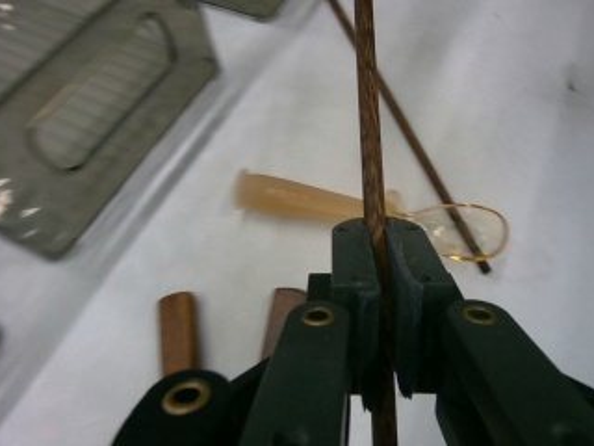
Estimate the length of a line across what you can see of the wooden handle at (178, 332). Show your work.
True span ≈ 1.5 cm
Edge pixels: (160, 334), (195, 332)
Apparent span = √((195 − 160)² + (334 − 332)²) = 35 px
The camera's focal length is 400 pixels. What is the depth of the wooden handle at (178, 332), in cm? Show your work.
Depth = focal length × true span ÷ apparent span = 400 × 1.5 ÷ 35 = 17.1 cm
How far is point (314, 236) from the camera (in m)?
0.20
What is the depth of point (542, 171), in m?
0.21
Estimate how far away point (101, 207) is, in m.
0.20
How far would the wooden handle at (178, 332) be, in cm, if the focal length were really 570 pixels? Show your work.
Depth = focal length × true span ÷ apparent span = 570 × 1.5 ÷ 35 = 24.4 cm
